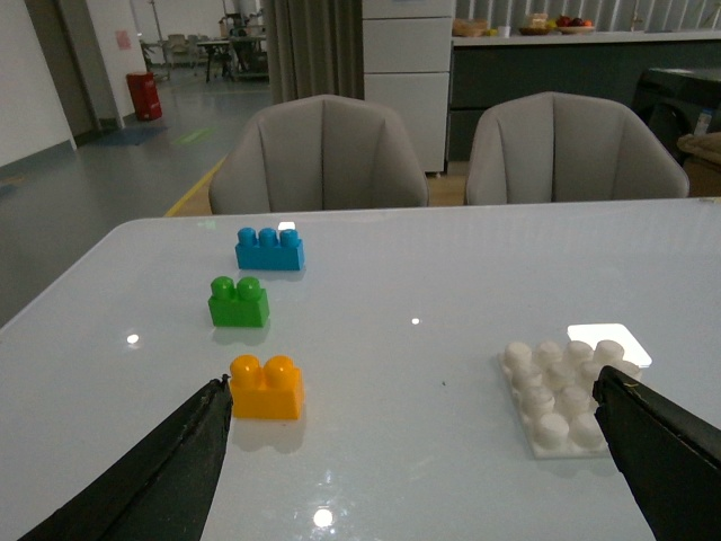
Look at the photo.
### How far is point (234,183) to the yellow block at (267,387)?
27.3 inches

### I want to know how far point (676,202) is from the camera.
35.3 inches

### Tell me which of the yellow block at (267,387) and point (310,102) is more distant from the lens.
Point (310,102)

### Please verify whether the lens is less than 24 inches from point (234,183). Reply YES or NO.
NO

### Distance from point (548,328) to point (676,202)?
23.0 inches

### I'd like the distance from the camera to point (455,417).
16.6 inches

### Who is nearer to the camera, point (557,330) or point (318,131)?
Point (557,330)

